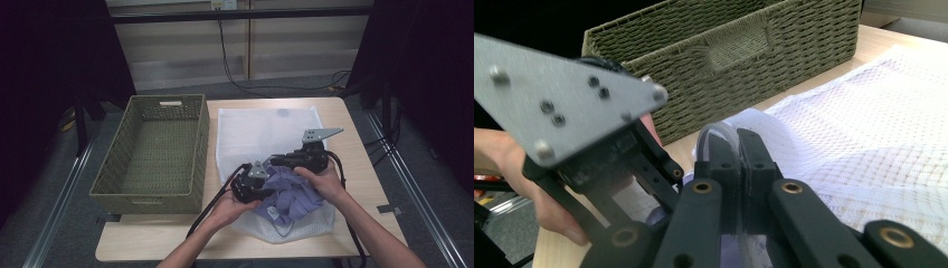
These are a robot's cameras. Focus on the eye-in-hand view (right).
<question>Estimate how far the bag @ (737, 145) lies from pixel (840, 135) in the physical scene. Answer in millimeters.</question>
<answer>218 mm.</answer>
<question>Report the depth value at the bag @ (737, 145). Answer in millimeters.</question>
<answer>96 mm.</answer>
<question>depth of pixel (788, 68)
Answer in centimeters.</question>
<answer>34.1 cm.</answer>
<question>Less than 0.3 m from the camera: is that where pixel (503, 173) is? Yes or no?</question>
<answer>Yes.</answer>
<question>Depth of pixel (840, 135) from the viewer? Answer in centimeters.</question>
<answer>26.9 cm.</answer>
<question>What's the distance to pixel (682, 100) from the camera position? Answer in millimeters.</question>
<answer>311 mm.</answer>
